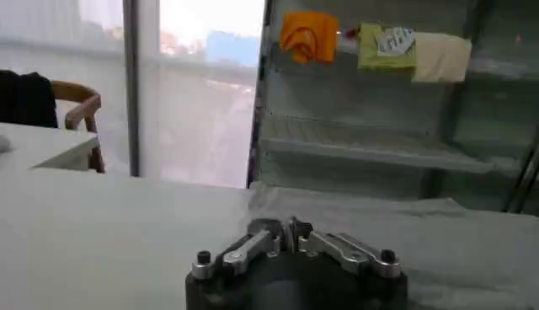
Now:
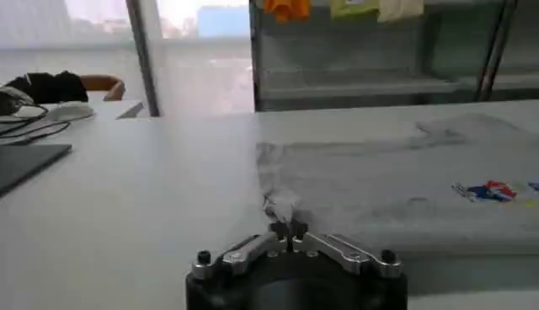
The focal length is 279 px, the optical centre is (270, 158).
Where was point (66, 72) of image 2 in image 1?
[35, 73]
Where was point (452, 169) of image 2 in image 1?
out of view
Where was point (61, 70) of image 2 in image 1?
[31, 71]
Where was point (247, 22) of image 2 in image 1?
[256, 51]
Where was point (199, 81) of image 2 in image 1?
[191, 108]
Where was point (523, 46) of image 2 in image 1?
out of view
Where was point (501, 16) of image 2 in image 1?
out of view
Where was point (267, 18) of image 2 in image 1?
[280, 55]
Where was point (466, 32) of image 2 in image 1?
[506, 109]
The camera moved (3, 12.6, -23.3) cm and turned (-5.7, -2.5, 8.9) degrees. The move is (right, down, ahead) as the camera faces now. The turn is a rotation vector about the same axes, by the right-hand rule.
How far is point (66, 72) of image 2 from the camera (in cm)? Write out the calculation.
In image 1: (35, 73)
Lens distortion: small
Without the rotation = (35, 73) rotated by (5.7, 2.5, -8.9) degrees = (37, 82)
Shift in x = 37 - 66 = -29 px
Pixels from centre = 37 - 270 = -233 px
Depth = (focal length · move right - pixels from centre · move ahead) / shift = (279 · 3 - (-233) · (-23.3)) / (-29) = (837 - 5428.9) / (-29) = -4591.9 / (-29) = 158.3 cm
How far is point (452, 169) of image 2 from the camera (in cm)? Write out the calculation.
In image 1: out of view, so can't triangulate
Depth ≈ 39.2 cm
